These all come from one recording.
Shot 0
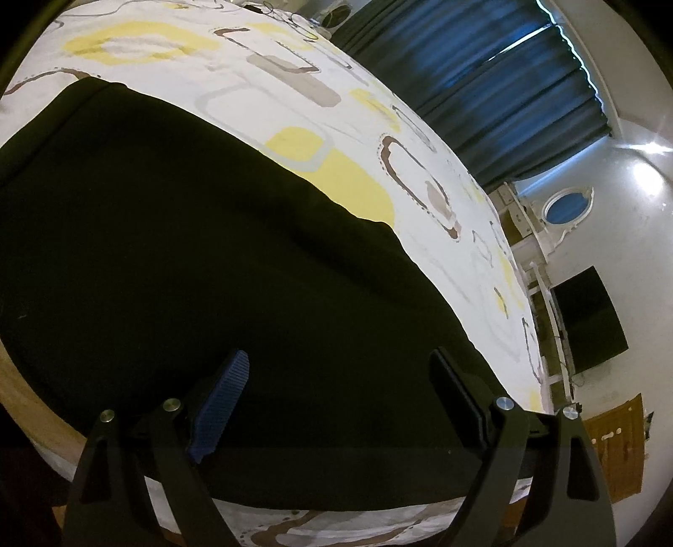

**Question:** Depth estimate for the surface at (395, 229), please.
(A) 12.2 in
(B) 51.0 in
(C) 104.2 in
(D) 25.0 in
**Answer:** A

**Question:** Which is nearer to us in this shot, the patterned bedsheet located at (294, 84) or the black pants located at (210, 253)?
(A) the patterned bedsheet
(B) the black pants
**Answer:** B

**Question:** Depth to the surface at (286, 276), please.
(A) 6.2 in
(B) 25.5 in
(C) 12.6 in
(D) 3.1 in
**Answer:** A

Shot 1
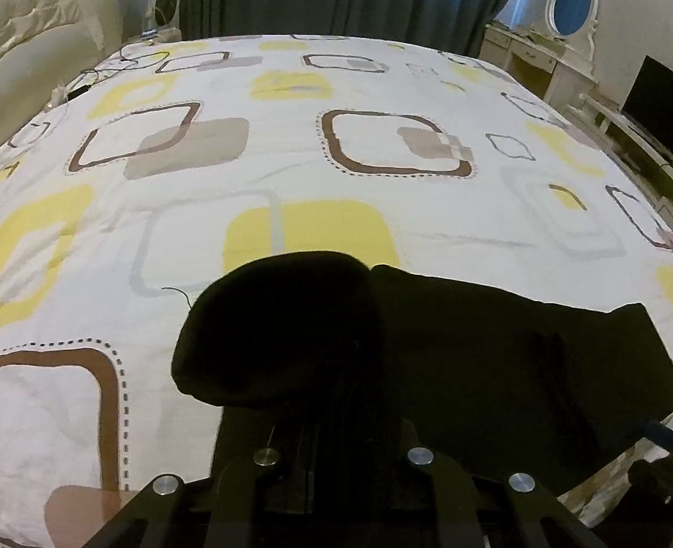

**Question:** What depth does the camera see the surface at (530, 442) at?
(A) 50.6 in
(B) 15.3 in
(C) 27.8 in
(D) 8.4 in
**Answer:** D

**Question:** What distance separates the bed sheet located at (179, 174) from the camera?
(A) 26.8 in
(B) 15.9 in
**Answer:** B

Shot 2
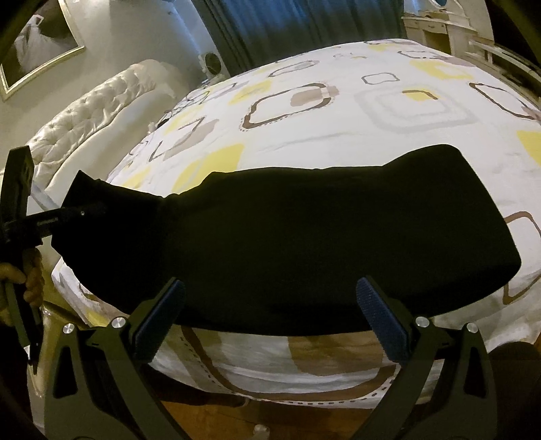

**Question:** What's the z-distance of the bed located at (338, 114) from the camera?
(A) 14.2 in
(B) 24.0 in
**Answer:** A

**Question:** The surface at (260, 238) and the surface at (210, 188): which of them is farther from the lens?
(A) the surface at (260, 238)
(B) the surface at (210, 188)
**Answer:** B

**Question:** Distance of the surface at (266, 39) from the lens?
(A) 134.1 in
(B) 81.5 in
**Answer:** B

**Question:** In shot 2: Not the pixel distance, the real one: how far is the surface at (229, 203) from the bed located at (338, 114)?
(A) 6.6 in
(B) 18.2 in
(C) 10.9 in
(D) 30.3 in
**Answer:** C

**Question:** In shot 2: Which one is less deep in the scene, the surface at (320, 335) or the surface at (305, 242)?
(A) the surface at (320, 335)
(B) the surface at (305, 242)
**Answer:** A

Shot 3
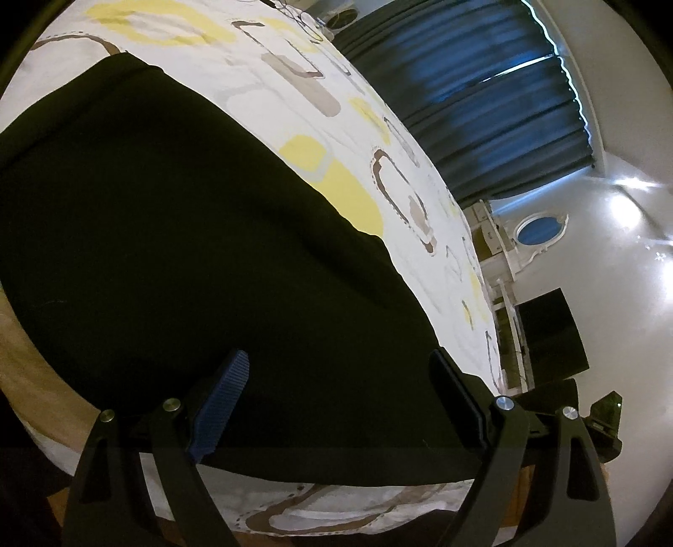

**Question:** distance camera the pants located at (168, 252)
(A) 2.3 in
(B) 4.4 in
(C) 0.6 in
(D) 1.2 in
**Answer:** B

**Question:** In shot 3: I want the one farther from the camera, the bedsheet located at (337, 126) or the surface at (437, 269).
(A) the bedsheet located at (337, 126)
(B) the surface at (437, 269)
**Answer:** B

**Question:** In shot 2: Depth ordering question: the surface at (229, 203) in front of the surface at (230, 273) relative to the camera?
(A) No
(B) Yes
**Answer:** A

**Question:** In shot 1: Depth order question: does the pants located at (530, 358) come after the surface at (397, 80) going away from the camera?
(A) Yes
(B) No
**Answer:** B

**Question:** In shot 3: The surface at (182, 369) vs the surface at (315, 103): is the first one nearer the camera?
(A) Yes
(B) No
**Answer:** A

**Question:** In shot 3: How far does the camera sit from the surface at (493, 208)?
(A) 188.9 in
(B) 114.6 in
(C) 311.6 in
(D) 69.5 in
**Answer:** B

